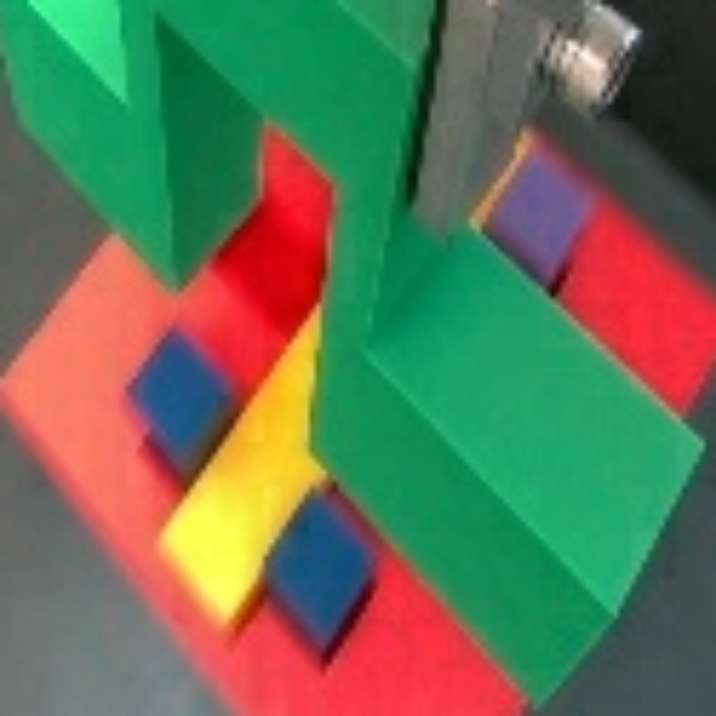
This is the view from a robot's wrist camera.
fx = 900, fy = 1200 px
Input: Check whether the distance from the camera to the surface at (380, 409) exceeds 39 cm. (yes/no)
Output: No.
Input: Find how much deeper the surface at (678, 54) is than the surface at (163, 203) in this image. Measure in cm.
Output: 24.2 cm.
Input: Say whether the surface at (621, 237) sits closer to the lens than the surface at (443, 174) does. (yes/no)
Output: No.
Input: the depth at the surface at (100, 484) in cm?
Output: 37.7 cm.
Input: What's the depth to the surface at (71, 518) in cm?
Output: 42.7 cm.
